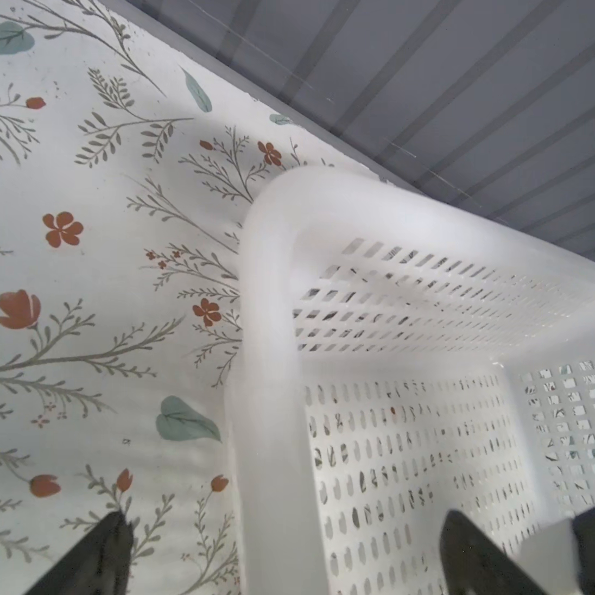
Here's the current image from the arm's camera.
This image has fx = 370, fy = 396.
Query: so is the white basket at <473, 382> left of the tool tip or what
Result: no
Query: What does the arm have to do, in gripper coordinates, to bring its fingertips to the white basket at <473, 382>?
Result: 6.3 inches right, 3.6 inches down, 7.4 inches forward
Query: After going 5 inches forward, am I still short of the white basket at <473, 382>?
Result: yes
